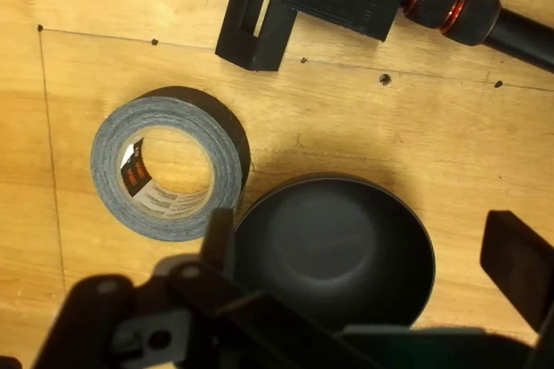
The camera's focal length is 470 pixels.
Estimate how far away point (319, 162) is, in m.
0.42
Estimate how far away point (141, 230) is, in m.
0.40
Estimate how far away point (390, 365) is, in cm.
8.5
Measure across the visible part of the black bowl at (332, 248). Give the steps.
Real span ≈ 16.4 cm
Edge pixels: (250, 208), (429, 294)
Apparent span = √((429 − 250)² + (294 − 208)²) = 199 px
